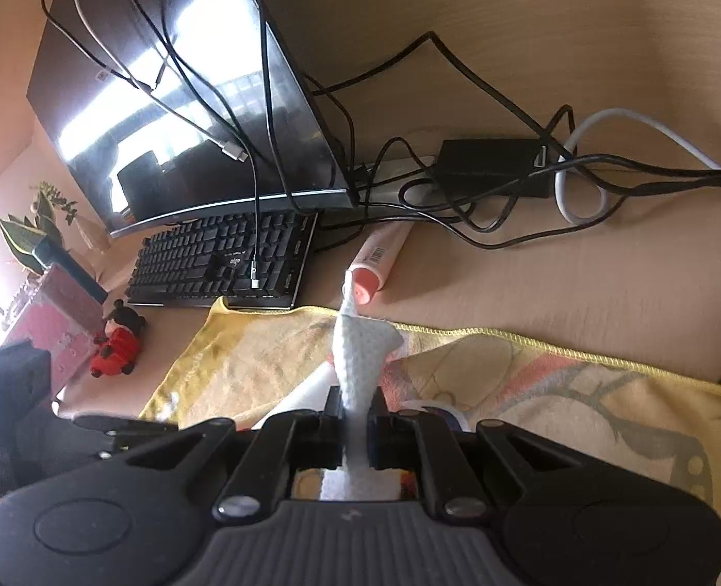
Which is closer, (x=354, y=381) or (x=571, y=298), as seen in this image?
(x=354, y=381)

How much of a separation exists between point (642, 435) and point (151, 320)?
1.948ft

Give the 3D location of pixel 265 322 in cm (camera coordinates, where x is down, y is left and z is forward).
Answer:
(2.9, 9.5, 37.8)

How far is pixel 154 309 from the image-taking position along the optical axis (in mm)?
537

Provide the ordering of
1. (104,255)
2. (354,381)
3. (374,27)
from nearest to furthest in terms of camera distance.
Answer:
(354,381), (374,27), (104,255)

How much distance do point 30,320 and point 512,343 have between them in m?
0.67

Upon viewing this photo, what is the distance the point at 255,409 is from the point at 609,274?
29.2 centimetres

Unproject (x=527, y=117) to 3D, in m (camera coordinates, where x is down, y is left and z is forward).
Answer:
(-0.119, -0.114, 0.226)

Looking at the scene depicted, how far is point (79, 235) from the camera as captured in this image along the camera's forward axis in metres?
1.01

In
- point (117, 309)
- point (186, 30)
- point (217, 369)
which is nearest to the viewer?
point (186, 30)

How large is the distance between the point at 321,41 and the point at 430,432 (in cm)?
38.1

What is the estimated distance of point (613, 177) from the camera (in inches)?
10.95

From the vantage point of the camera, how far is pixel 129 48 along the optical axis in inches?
10.56

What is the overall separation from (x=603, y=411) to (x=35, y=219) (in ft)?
4.12

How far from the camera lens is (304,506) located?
0.181 feet

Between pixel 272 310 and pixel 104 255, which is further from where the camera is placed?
pixel 104 255

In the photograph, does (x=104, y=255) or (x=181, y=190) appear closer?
(x=181, y=190)

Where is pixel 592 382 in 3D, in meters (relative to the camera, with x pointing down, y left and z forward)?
(0.052, -0.138, 0.195)

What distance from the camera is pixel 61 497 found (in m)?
0.04

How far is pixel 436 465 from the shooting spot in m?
0.07

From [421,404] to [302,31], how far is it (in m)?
0.36

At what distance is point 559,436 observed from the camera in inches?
7.33

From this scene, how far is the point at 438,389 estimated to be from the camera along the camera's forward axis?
245mm
